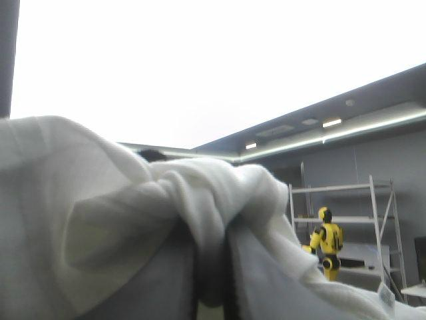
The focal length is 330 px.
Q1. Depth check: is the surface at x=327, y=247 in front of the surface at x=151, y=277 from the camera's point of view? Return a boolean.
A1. False

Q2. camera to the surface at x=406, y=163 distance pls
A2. 3.95 m.

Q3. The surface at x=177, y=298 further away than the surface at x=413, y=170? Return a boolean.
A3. False

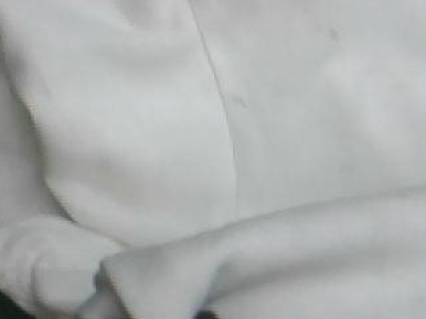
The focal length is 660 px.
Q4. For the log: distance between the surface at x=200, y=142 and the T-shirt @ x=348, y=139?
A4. 0.05 m.

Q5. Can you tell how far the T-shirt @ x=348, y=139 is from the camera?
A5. 0.22 m.

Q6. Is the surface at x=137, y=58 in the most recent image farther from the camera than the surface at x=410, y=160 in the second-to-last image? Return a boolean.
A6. False

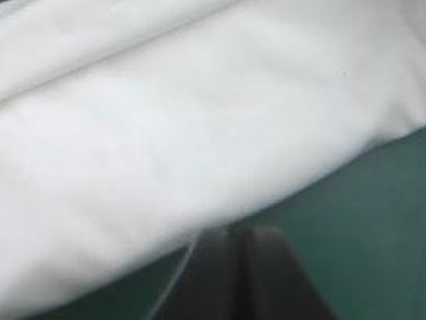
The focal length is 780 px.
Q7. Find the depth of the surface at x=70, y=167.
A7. 0.34 m.

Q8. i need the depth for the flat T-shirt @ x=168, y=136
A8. 0.34 m.

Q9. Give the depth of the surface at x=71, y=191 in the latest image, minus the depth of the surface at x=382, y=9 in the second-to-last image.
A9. 0.10 m.

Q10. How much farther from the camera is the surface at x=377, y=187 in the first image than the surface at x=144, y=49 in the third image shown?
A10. 3.76 m.

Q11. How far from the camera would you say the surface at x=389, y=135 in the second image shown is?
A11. 0.22 m.

